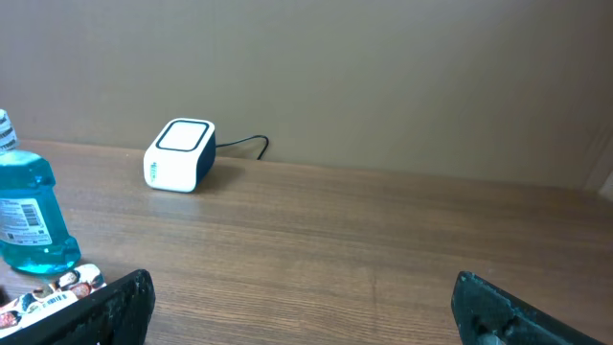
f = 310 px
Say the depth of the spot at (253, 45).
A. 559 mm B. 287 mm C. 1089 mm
A
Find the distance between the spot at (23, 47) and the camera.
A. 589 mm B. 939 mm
A
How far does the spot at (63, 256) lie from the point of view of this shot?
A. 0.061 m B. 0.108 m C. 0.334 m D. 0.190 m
C
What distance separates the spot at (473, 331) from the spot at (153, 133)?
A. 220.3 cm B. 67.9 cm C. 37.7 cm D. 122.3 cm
B
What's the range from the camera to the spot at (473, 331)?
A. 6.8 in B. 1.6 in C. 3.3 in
C
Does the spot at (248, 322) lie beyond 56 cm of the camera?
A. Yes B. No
B
